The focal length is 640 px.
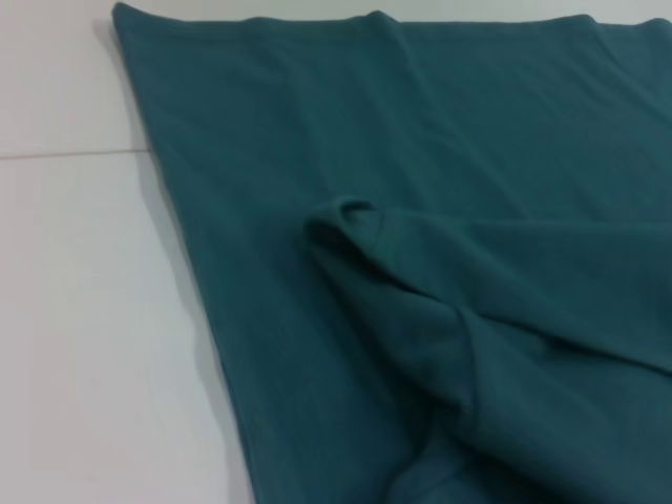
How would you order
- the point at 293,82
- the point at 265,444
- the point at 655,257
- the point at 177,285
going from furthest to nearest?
the point at 293,82 > the point at 655,257 > the point at 177,285 > the point at 265,444

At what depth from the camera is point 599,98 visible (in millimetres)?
433

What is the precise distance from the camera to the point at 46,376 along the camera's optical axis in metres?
0.216

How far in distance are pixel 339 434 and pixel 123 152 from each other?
0.570 feet

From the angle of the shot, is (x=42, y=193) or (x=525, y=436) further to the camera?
(x=42, y=193)

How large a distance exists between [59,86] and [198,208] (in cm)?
11.6

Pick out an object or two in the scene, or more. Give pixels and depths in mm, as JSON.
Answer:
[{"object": "shirt", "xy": [420, 158], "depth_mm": 346}]

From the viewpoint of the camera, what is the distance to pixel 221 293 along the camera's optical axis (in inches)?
9.98

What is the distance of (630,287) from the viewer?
29.7 centimetres

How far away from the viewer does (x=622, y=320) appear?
0.931 feet

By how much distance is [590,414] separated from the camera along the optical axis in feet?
0.790

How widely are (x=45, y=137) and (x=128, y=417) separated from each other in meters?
0.158

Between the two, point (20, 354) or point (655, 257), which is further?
point (655, 257)

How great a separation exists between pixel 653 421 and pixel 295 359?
138 millimetres

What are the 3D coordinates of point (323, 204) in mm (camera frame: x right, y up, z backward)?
(-2, 24, -297)

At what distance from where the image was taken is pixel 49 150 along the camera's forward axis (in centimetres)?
29.7

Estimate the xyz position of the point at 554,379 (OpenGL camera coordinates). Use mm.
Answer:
(87, -48, -249)

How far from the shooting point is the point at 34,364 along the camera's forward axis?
8.61 inches
